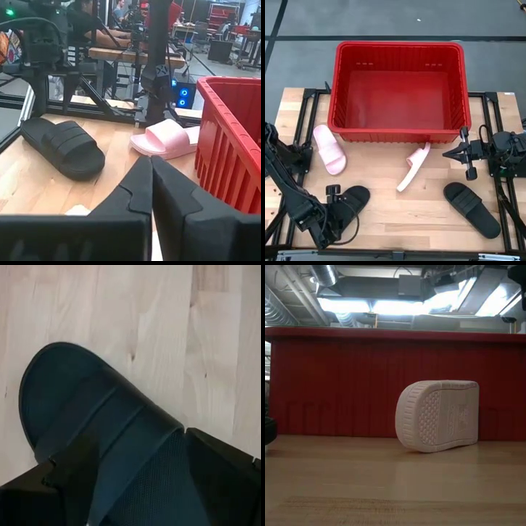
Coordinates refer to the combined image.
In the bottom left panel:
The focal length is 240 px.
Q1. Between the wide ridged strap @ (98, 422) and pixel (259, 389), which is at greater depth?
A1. pixel (259, 389)

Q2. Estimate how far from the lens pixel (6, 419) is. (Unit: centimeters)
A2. roughly 22.7 cm

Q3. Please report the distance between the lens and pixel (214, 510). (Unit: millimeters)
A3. roughly 72 mm

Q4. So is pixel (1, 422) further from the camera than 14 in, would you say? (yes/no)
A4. no

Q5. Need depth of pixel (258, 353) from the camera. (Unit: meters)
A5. roughly 0.230 m

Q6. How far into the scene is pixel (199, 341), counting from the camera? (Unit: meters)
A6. roughly 0.232 m

